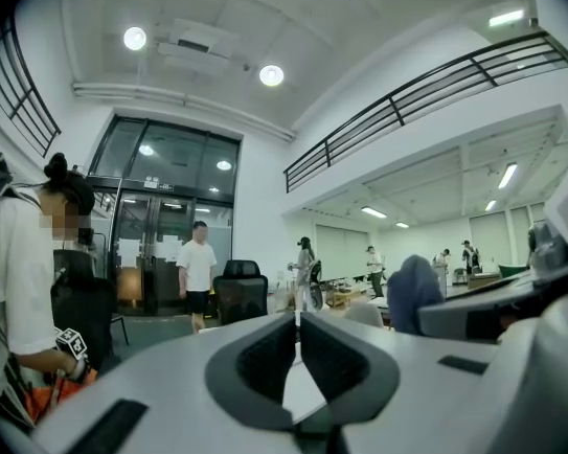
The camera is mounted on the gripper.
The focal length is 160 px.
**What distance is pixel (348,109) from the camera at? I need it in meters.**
roughly 2.682m

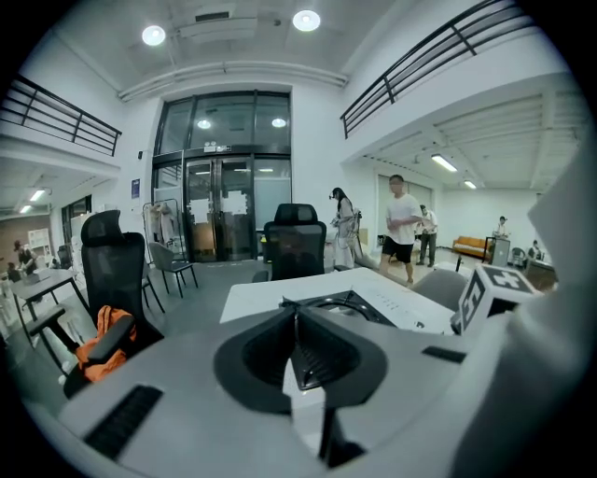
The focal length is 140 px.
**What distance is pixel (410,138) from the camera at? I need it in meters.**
roughly 1.891m

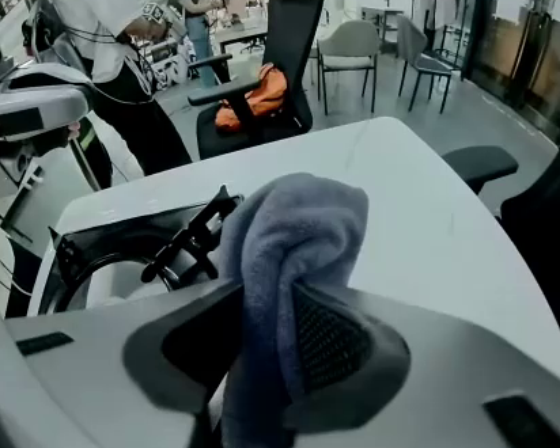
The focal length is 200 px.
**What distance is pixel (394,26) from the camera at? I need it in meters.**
roughly 2.150m

